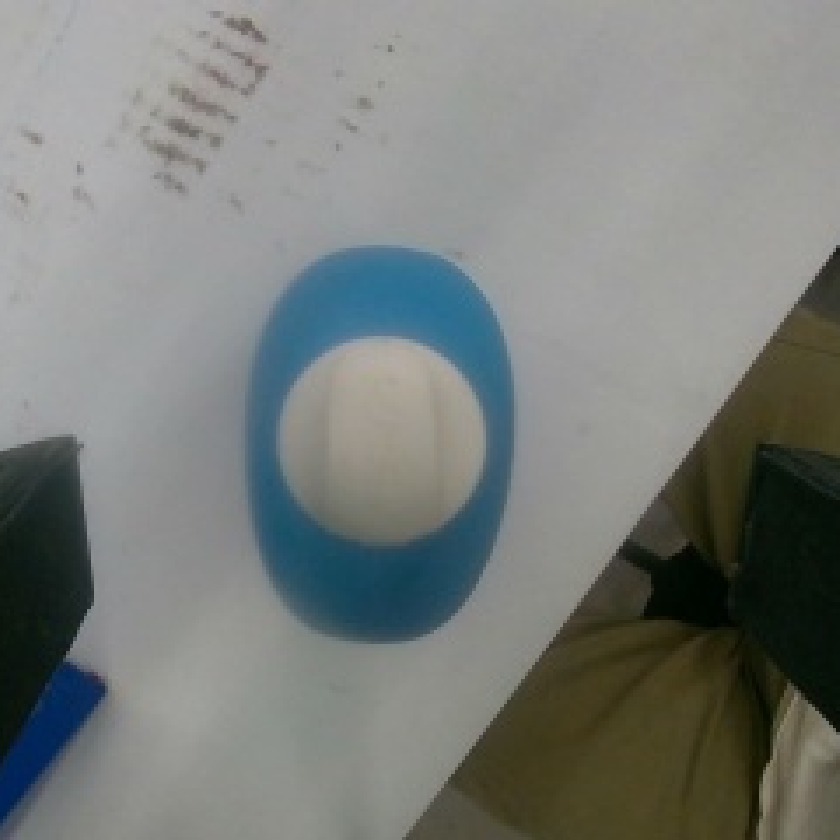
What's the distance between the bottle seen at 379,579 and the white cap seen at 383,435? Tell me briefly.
It comes to 3.7 centimetres.

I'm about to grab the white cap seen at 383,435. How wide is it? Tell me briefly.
Approximately 3.1 centimetres.

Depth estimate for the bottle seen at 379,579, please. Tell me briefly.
13.8 centimetres.

